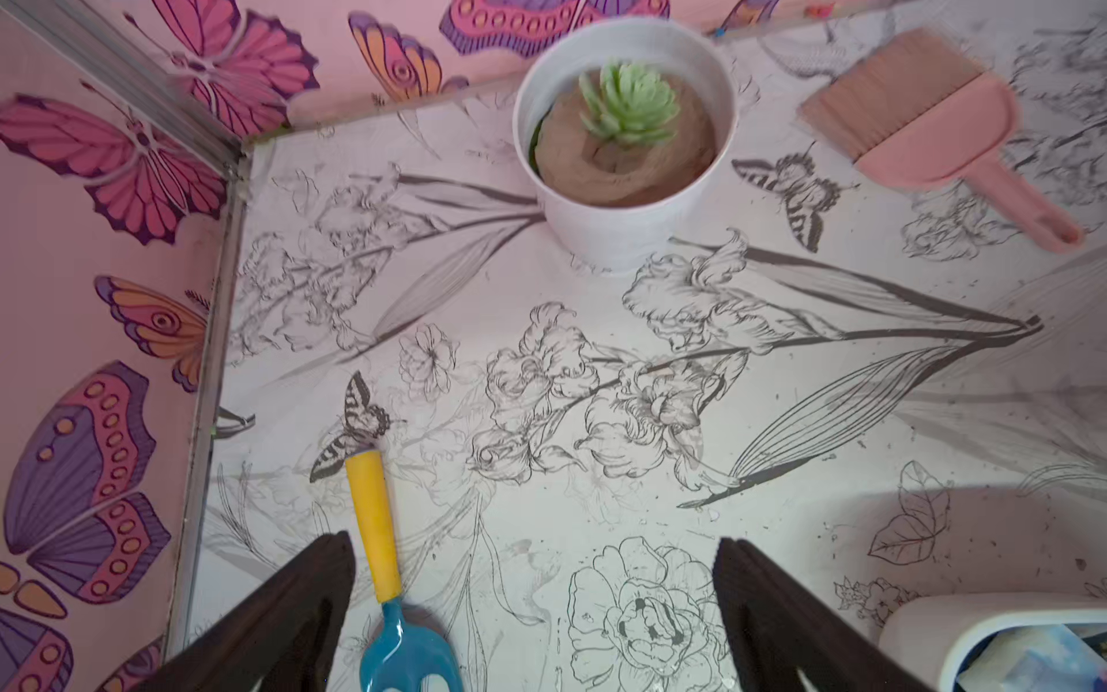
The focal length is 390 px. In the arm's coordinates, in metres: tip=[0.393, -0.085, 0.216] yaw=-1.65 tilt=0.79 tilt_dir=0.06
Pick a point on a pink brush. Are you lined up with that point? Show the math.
Pink brush: pixel (920, 116)
Spot straight below the gripper: (580, 502)
Error right in the image: about 0.280 m
Error up in the image: about 0.268 m
Image right, in the arm's axes = (cos(yaw), sin(yaw)) = (cos(-1.65), sin(-1.65)) = (-0.079, -0.997)
Image up, in the arm's axes = (-sin(yaw), cos(yaw)) = (0.997, -0.079)
Move = error right * image right + error up * image up = 0.280 * (-0.079, -0.997) + 0.268 * (0.997, -0.079) = (0.245, -0.300) m
Target = tip + move = (0.393, -0.085) + (0.245, -0.300) = (0.638, -0.385) m
Distance to move = sqrt(0.245^2 + (-0.300)^2) = 0.387 m
Lined up (within 0.02 m)? 0.387 >= 0.02, so no
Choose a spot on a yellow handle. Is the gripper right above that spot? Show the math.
Yellow handle: pixel (363, 465)
Spot straight below the gripper: (580, 502)
Error right in the image: about -0.166 m
Error up in the image: about 0.027 m
Image right, in the arm's axes = (cos(yaw), sin(yaw)) = (cos(-1.65), sin(-1.65)) = (-0.079, -0.997)
Image up, in the arm's axes = (-sin(yaw), cos(yaw)) = (0.997, -0.079)
Move = error right * image right + error up * image up = -0.166 * (-0.079, -0.997) + 0.027 * (0.997, -0.079) = (0.040, 0.163) m
Target = tip + move = (0.393, -0.085) + (0.040, 0.163) = (0.433, 0.078) m
Distance to move = sqrt(0.040^2 + 0.163^2) = 0.168 m
Lined up (within 0.02 m)? 0.168 >= 0.02, so no
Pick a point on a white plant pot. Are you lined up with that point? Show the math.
White plant pot: pixel (613, 239)
Spot straight below the gripper: (580, 502)
Error right in the image: about 0.030 m
Error up in the image: about 0.151 m
Image right, in the arm's axes = (cos(yaw), sin(yaw)) = (cos(-1.65), sin(-1.65)) = (-0.079, -0.997)
Image up, in the arm's axes = (-sin(yaw), cos(yaw)) = (0.997, -0.079)
Move = error right * image right + error up * image up = 0.030 * (-0.079, -0.997) + 0.151 * (0.997, -0.079) = (0.148, -0.042) m
Target = tip + move = (0.393, -0.085) + (0.148, -0.042) = (0.541, -0.127) m
Distance to move = sqrt(0.148^2 + (-0.042)^2) = 0.154 m
Lined up (within 0.02 m)? 0.154 >= 0.02, so no
